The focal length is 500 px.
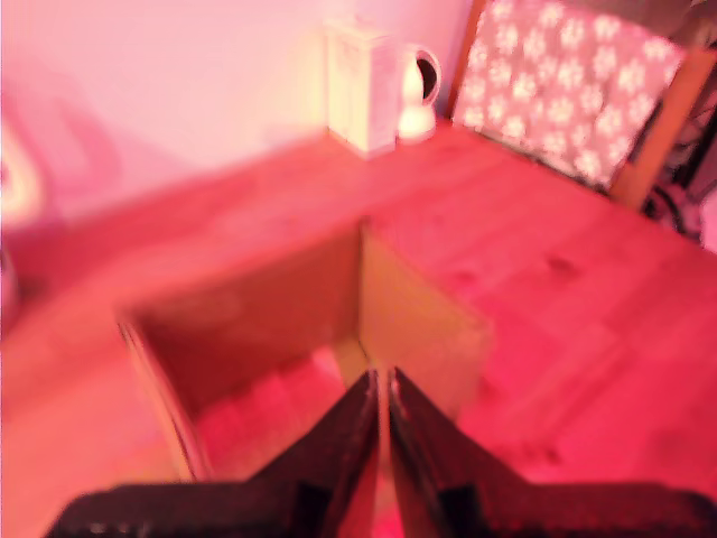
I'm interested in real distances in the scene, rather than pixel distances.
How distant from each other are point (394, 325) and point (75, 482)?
0.824 ft

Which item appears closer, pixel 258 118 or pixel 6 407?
pixel 6 407

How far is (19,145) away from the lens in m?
0.366

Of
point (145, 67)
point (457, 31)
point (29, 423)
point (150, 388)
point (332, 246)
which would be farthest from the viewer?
point (457, 31)

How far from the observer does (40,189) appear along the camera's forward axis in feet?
1.283

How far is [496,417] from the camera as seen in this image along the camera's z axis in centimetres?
40.3

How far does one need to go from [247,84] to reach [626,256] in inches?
18.97

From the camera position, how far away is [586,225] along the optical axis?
0.591 metres

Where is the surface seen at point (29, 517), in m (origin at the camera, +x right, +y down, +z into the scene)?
(-0.222, 0.164, 0.338)

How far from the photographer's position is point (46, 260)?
1.723ft

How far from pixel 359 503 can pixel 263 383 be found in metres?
0.310

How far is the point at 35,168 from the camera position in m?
0.380

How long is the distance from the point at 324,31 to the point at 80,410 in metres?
0.510

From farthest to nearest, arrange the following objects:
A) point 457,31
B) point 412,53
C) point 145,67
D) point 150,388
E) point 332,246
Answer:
point 457,31, point 412,53, point 145,67, point 332,246, point 150,388

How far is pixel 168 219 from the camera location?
58.2cm

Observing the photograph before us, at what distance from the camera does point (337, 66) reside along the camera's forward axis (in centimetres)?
65.2

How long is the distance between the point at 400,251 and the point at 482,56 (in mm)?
357

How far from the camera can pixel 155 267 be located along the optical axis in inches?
20.53

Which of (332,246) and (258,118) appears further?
(258,118)

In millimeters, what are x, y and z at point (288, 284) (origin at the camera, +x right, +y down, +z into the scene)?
(-45, 7, 308)

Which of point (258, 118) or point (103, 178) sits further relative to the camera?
point (258, 118)

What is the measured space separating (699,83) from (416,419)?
0.647m

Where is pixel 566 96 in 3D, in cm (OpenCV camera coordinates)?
(26.6, -23.0, 66.2)
